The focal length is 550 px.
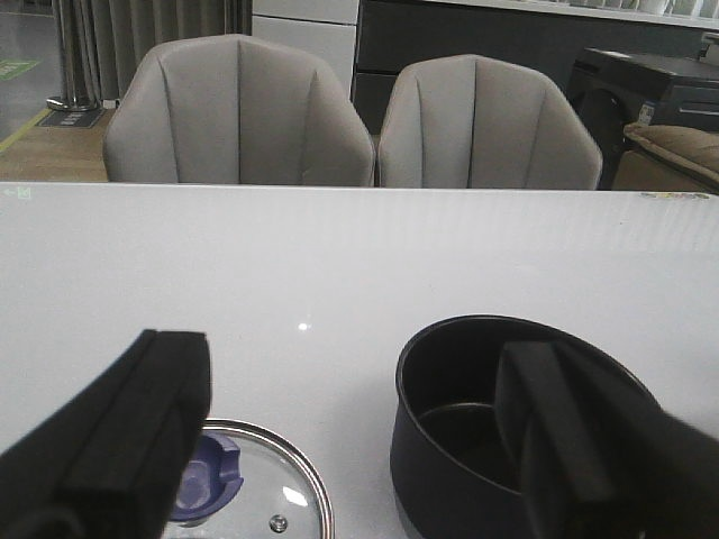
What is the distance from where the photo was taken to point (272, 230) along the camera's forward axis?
28.23 inches

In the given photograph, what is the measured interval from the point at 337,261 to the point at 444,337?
0.269 m

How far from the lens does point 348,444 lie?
1.346 ft

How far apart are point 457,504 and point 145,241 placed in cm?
49.1

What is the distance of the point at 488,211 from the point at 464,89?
448 millimetres

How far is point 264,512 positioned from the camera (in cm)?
35.6

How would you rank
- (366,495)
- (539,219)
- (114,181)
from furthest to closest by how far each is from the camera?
(114,181) → (539,219) → (366,495)

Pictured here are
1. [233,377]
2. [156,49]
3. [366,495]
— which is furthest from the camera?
[156,49]

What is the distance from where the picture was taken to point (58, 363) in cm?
46.2

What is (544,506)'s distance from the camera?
84mm

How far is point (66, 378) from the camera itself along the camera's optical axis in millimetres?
447

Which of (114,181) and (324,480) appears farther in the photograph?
(114,181)

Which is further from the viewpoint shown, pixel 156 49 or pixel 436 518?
pixel 156 49

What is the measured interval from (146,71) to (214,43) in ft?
0.471

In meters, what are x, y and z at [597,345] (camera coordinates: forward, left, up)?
(0.561, -0.239, -0.102)

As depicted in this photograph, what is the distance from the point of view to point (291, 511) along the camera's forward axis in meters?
0.358

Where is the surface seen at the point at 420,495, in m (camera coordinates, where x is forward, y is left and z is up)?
(0.333, -0.036, -0.151)

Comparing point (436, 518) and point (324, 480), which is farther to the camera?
point (324, 480)

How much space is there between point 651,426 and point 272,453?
35.9cm

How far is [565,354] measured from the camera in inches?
3.87

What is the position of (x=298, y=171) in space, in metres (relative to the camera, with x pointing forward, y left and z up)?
(1.112, 0.126, 0.148)

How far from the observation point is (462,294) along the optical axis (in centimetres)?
62.2

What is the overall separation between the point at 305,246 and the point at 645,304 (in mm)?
408
